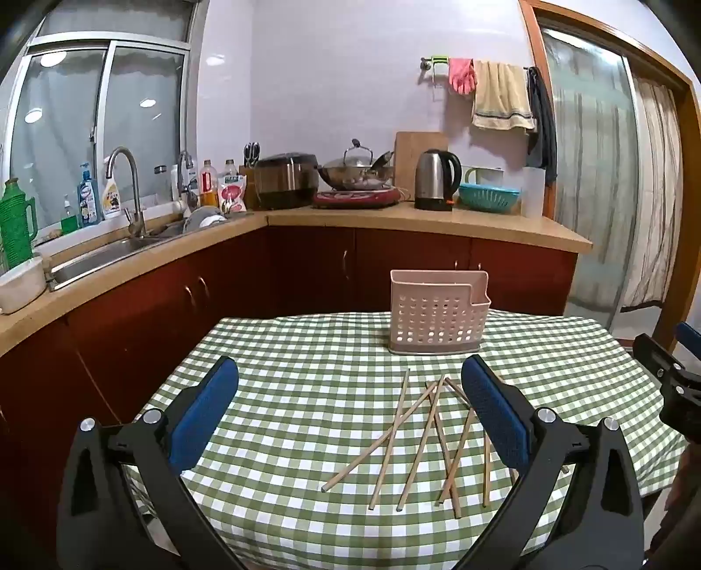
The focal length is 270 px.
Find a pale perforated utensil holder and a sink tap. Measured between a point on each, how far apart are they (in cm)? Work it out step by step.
Pale perforated utensil holder: pixel (439, 309), depth ≈ 44.7 cm
Sink tap: pixel (137, 226), depth ≈ 82.0 cm
Offset across the image ≈ 104.9 cm
Depth offset = 82.0 - 44.7 = 37.3 cm
Total distance = sqrt(offset across the image^2 + depth offset^2) = sqrt(104.9^2 + 37.3^2) = 111.3 cm
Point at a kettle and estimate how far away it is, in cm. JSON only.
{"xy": [437, 185], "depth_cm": 90.3}
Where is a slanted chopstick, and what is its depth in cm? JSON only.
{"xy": [400, 404], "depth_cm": 36.9}
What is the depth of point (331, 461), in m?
0.284
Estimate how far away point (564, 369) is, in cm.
38.6
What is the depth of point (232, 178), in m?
1.126
